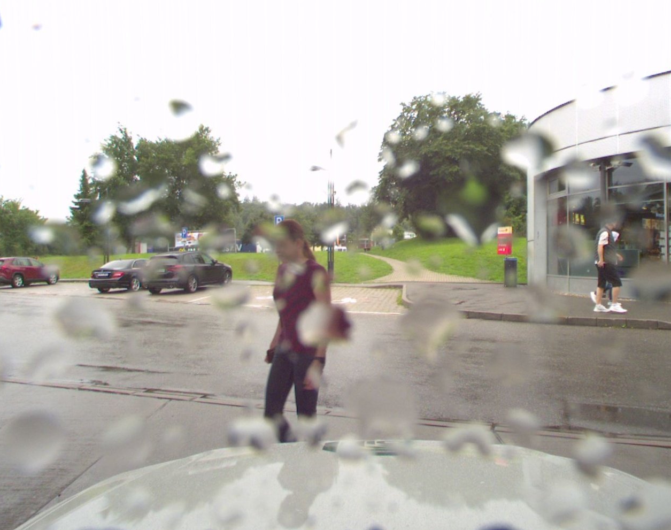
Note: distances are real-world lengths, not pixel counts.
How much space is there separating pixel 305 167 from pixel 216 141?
1400 inches

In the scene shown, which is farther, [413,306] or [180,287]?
[180,287]

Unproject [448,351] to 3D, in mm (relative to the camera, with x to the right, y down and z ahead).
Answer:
(1680, 1249, 7613)

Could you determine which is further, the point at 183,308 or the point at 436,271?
the point at 436,271

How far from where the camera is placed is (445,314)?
1164 centimetres

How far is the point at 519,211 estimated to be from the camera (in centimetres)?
4020

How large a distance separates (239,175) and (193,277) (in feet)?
122

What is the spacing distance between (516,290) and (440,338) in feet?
27.0

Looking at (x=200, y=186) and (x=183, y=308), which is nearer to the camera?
(x=183, y=308)

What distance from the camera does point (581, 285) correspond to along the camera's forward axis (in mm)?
14487

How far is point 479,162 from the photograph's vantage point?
1643 inches

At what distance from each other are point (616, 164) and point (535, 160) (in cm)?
318

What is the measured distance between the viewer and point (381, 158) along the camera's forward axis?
4593 cm

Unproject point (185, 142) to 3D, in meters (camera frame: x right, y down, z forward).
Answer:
(-15.22, -12.41, 53.26)

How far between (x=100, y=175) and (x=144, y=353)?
4829 centimetres

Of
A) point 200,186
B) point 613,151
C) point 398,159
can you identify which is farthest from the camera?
point 200,186

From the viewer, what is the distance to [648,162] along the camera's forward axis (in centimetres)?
1381

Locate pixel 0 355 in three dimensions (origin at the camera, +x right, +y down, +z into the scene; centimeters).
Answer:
(-513, 136, 829)

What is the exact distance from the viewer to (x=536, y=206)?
16497 mm

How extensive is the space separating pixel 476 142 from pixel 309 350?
133 feet

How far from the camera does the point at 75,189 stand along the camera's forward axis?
48.3 metres

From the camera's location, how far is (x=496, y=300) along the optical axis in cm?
1276

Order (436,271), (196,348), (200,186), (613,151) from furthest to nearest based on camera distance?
1. (200,186)
2. (436,271)
3. (613,151)
4. (196,348)
